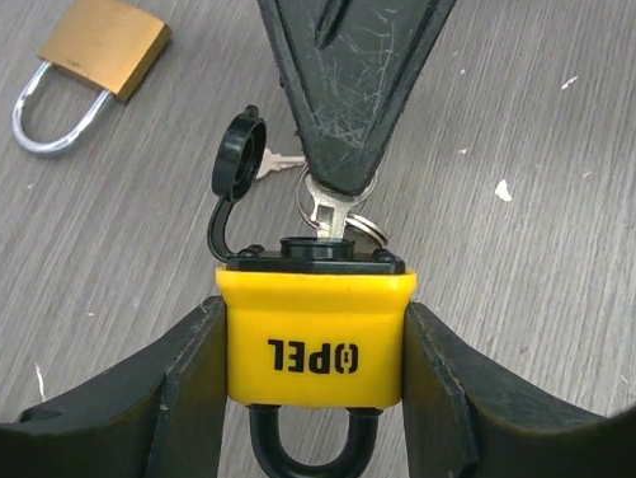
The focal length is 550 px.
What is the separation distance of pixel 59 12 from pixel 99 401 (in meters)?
0.345

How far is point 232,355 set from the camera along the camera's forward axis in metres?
0.133

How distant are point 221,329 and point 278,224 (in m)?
0.146

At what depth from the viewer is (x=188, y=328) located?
0.389 feet

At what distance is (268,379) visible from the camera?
0.133m

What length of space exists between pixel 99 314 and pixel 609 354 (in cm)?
23.6

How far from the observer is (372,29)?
0.127 meters

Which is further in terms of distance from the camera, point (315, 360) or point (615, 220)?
point (615, 220)

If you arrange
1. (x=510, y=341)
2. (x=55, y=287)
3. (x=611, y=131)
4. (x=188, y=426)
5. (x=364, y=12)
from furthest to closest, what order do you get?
1. (x=55, y=287)
2. (x=611, y=131)
3. (x=510, y=341)
4. (x=364, y=12)
5. (x=188, y=426)

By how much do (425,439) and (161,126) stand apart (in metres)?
0.248

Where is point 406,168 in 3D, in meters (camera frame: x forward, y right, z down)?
(0.267, 0.043, -0.034)

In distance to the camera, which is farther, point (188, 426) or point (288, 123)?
point (288, 123)

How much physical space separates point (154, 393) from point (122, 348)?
0.200 meters

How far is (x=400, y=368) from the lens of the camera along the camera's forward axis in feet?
0.434

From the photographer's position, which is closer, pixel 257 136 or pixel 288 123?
pixel 257 136

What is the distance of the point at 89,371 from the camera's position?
26.7 cm

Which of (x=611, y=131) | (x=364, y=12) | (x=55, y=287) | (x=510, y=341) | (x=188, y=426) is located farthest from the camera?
(x=55, y=287)

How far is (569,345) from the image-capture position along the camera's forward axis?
0.227 meters

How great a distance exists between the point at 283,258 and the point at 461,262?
13.7 centimetres

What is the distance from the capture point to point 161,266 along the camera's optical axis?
0.909ft

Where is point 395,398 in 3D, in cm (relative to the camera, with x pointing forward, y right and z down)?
(13.3, 1.9, 3.9)

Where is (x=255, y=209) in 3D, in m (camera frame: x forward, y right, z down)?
(0.276, -0.031, -0.015)

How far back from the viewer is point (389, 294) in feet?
0.420
